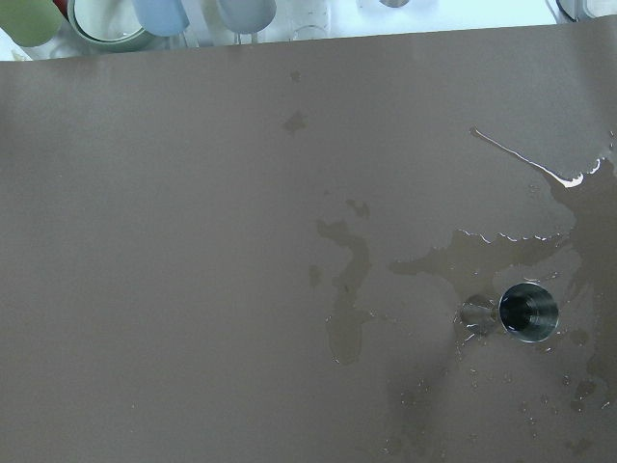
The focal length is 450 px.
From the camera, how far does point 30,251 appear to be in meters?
0.498

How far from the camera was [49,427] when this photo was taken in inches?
17.97

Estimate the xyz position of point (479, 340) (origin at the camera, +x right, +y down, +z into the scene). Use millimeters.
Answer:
(176, 109, 463)

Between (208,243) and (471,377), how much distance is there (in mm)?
310

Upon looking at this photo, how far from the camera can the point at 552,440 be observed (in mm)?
439

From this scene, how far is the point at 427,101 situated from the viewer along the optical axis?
52.2cm

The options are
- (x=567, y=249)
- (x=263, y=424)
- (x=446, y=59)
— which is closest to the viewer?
(x=263, y=424)

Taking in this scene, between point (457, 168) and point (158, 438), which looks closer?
point (158, 438)

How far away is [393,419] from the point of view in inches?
17.65

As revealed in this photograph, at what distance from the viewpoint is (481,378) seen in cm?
45.4

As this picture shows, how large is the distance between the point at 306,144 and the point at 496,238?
23.5 centimetres

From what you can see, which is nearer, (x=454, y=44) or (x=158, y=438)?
(x=158, y=438)

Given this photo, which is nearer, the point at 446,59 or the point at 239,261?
the point at 239,261

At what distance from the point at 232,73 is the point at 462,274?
0.351 m

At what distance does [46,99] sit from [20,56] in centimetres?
16.0

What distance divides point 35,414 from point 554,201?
0.596 meters

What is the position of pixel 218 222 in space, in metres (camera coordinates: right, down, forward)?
(-0.101, -0.013, 0.499)

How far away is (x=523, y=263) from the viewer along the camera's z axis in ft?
1.569

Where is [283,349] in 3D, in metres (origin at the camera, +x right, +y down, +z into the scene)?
(-0.026, 0.120, 0.467)

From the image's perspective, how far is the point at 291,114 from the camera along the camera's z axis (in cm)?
52.4

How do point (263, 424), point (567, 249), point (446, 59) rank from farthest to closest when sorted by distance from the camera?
point (446, 59)
point (567, 249)
point (263, 424)

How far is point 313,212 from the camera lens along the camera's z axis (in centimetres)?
49.8

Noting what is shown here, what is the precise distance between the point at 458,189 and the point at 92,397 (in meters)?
0.448
